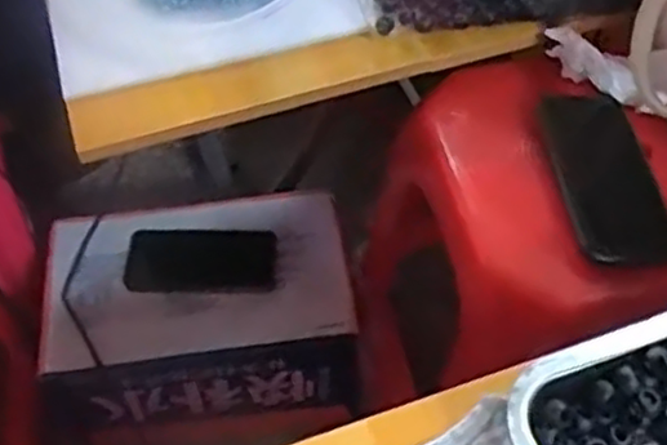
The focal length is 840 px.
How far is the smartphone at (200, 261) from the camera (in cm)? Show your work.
Edges: (125, 261), (277, 261)
Actual size across the view ≈ 17.4 cm
Size in pixels = 277 − 125 = 152 px
Distance = focal length × actual size / size in pixels = 840 × 17.4 / 152 = 96.2 cm
